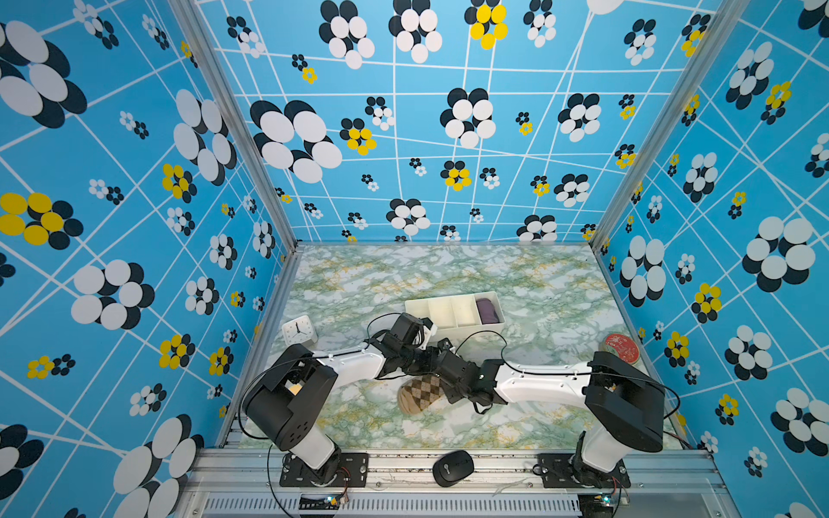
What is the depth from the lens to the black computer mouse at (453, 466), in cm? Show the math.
Edge pixels: (434, 476), (472, 457)
True span: about 10.2 cm
Apparent span = sqrt((472 - 434)^2 + (476 - 457)^2) = 42 px
Focal length: about 320 px
Depth = focal length * true span / apparent span = 320 * 10.2 / 42 = 77.7 cm
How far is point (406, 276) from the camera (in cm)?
112.8
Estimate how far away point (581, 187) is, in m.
1.075
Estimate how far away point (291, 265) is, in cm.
119.0
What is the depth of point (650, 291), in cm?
97.5
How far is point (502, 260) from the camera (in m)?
1.172
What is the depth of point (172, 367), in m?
0.689
